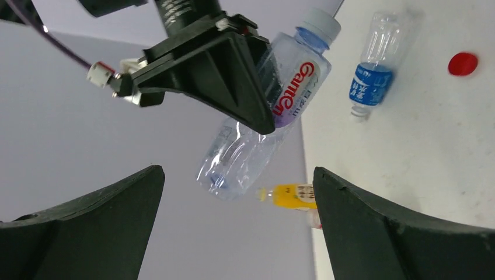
Going by the picture, should the plain bluish bottle at <387, 45> be shifted left or right to make it less off-centre?
Answer: Left.
Suppose the plain bluish bottle at <387, 45> got nudged directly away from the yellow-orange juice bottle at <293, 195>. Would it move to the right or left in the image?
Answer: Right.
